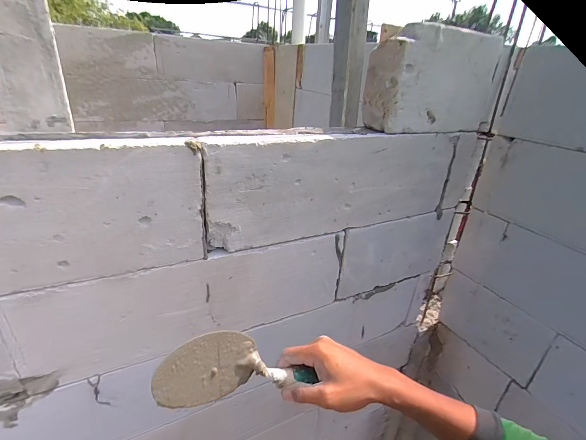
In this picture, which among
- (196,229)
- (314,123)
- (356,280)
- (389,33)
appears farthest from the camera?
(314,123)

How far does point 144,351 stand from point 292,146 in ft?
1.478

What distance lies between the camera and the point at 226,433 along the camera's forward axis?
2.665 ft

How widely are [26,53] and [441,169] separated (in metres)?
0.781

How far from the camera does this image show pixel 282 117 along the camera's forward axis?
1764 mm

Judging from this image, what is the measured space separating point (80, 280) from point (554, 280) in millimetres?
1092

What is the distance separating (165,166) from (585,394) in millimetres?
986

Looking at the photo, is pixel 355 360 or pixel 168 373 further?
pixel 355 360

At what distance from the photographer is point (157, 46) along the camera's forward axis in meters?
1.441

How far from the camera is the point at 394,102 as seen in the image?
0.598m

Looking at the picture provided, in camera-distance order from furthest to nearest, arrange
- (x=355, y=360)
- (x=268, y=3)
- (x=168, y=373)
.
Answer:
(x=268, y=3) > (x=355, y=360) > (x=168, y=373)

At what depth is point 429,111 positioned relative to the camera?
64.0cm

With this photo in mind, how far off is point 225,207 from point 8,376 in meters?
0.409

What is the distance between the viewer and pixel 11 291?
42.6 cm

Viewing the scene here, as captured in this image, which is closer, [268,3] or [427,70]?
[427,70]

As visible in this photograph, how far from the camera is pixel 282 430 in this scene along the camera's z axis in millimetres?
1354

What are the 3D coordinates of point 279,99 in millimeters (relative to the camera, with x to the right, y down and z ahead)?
(-73, -664, 1733)

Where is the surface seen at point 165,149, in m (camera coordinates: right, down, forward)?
(-0.178, -0.098, 0.440)

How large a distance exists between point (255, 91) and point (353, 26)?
120.6 centimetres

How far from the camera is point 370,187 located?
652 mm

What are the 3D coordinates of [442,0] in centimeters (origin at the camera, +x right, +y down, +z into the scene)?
(44.4, -65.0, 93.1)

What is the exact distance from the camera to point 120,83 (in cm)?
144.5

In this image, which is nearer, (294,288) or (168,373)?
(168,373)
